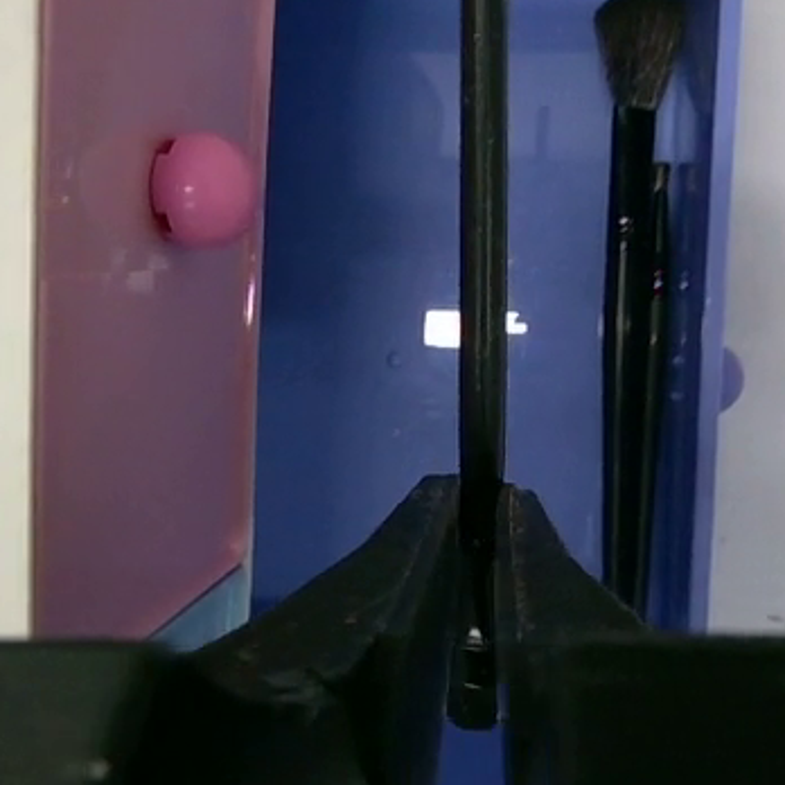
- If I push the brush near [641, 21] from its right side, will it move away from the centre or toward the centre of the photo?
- Toward the centre
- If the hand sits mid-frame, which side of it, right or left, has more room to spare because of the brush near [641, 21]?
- Left
